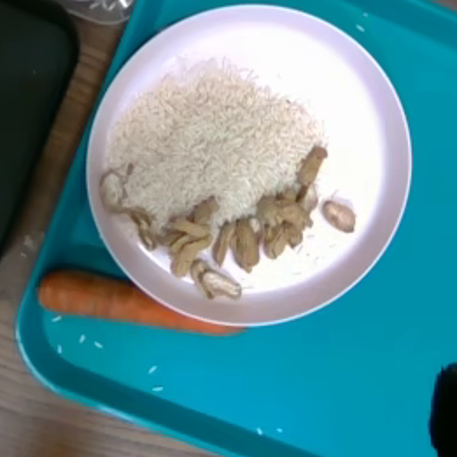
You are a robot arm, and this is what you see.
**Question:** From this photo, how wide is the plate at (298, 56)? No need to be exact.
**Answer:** Around 19 centimetres, I'd say.

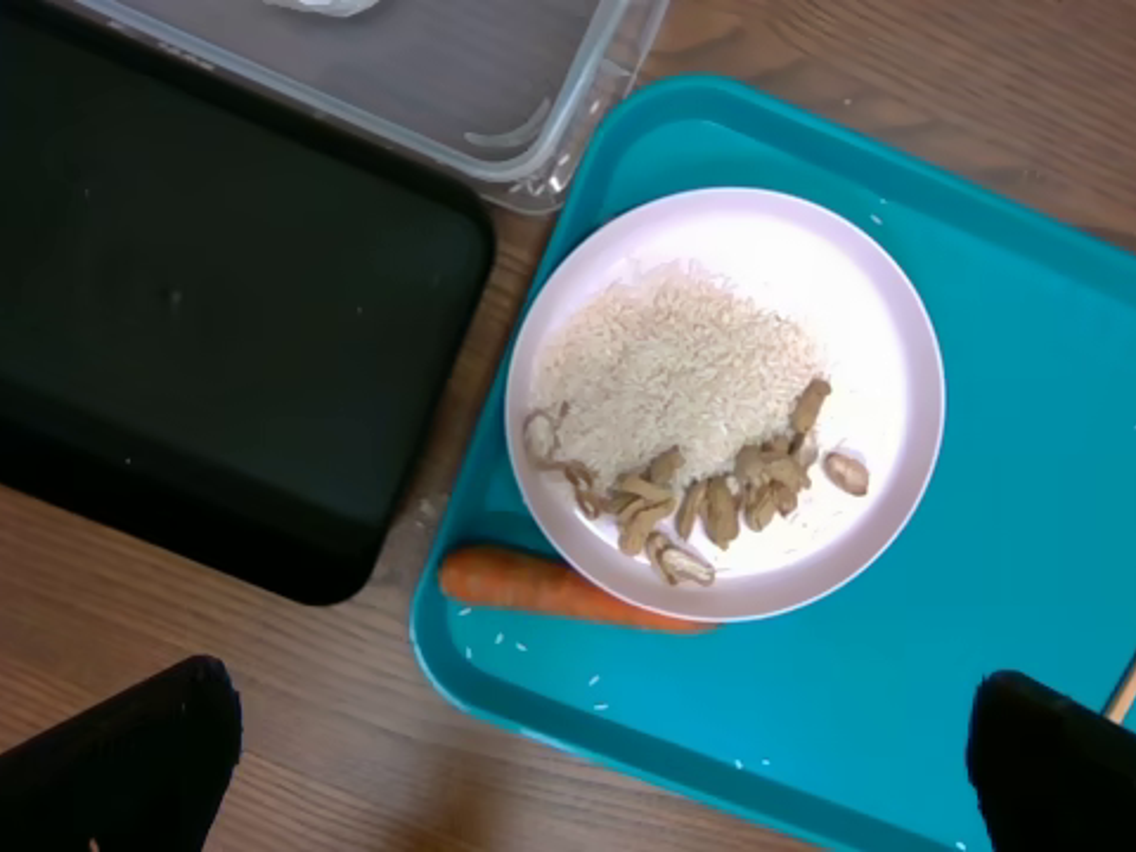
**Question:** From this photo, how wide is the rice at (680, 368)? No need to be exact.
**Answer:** Around 10 centimetres, I'd say.

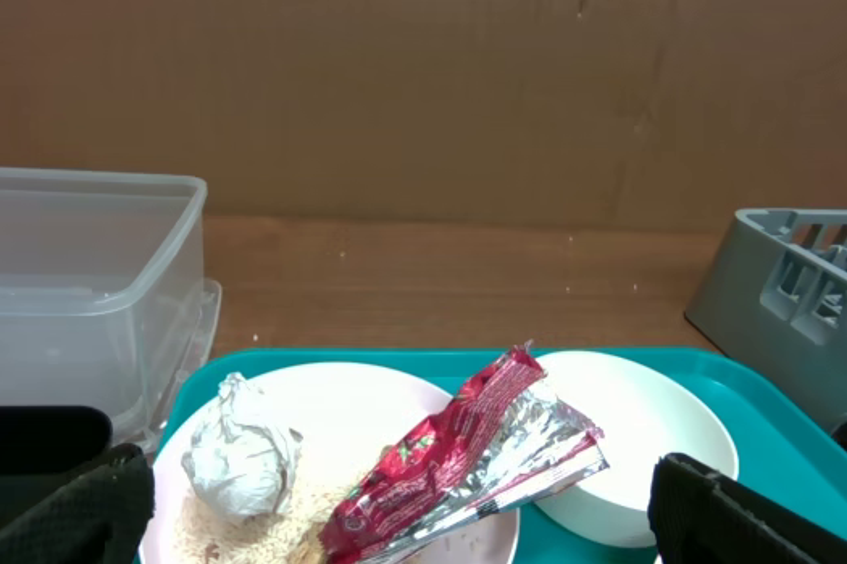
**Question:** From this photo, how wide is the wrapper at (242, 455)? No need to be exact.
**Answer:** Around 5 centimetres, I'd say.

